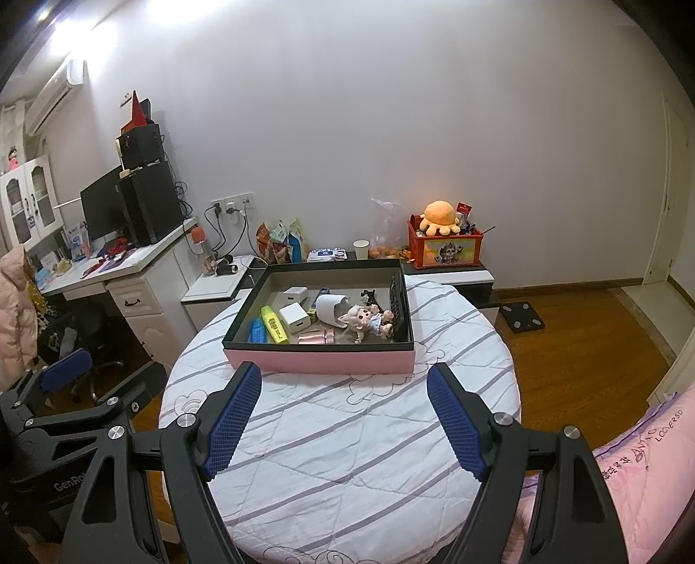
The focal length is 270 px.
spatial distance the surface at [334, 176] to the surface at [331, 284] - 83.9 centimeters
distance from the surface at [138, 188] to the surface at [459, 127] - 152.3 centimeters
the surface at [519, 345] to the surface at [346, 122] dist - 144.4 centimeters
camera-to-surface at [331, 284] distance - 56.5 centimeters
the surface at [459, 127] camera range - 101.0 centimeters
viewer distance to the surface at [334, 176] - 119.6 centimeters
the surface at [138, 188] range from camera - 87.1 centimeters
